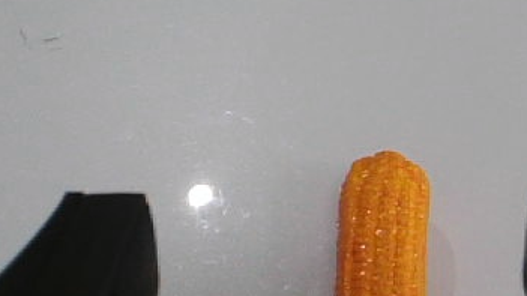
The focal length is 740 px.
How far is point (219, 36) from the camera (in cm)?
50.4
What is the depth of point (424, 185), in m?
0.37
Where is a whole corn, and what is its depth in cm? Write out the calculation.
Pixel: (383, 203)
Edges: (337, 285), (425, 288)
Span in pixels = √((425 - 337)² + (288 - 285)²) = 88 px
Actual span ≈ 4.1 cm
Depth = focal length × actual span / span in pixels = 740 × 4.1 / 88 = 34.5 cm
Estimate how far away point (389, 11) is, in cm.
51.0
